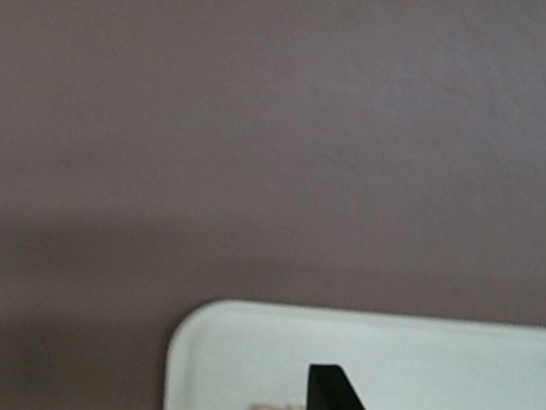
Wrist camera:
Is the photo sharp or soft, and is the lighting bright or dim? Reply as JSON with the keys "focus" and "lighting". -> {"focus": "soft", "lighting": "dim"}
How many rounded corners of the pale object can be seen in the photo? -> One rounded corner can be seen.
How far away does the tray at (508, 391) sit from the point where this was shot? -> 36.2 cm.
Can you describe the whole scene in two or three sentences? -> A pale, tray-like object with a rounded corner lies on a plain brownish-grey surface. A dark gripper finger pokes in at the bottom edge, next to a sliver of something tan or pinkish that is mostly cut off. The rest of the surface is empty.
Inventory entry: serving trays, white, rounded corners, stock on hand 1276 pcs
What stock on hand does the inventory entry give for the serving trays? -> 1276 pcs
